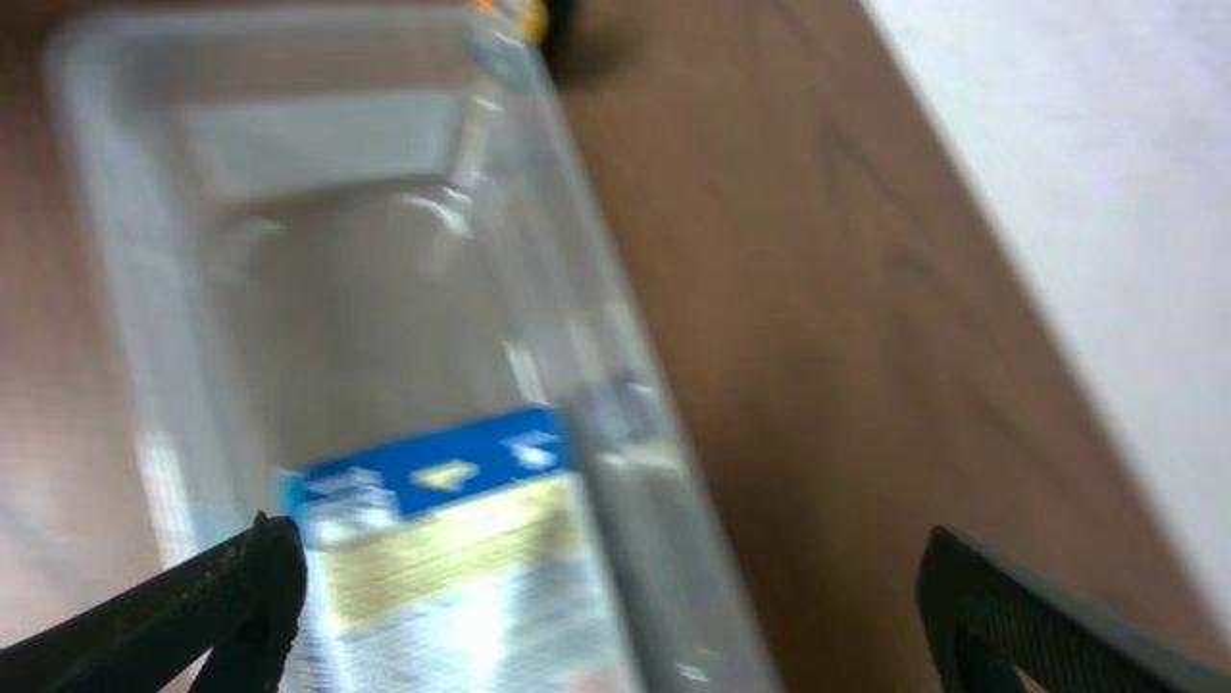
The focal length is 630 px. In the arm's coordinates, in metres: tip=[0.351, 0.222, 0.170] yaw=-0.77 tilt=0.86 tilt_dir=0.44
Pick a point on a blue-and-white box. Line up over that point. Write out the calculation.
Blue-and-white box: at (433, 520)
Where the gripper would land: (453, 574)
Gap right in the picture ≈ -0.009 m
Gap up in the picture ≈ 0.018 m
Picture right, in the arm's axes = (cos(yaw), sin(yaw)) = (cos(-0.77), sin(-0.77)) = (0.718, -0.696)
Picture up, in the arm's axes = (-sin(yaw), cos(yaw)) = (0.696, 0.718)
Move = gap right · picture right + gap up · picture up = -0.009 · (0.718, -0.696) + 0.018 · (0.696, 0.718) = (0.006, 0.019) m
Goal = tip + move = (0.351, 0.222) + (0.006, 0.019) = (0.357, 0.241) m
Length of the move = √(0.006² + 0.019²) = 0.01992 m
Lined up already (within 0.02 m)? 0.01992 < 0.02, so yes
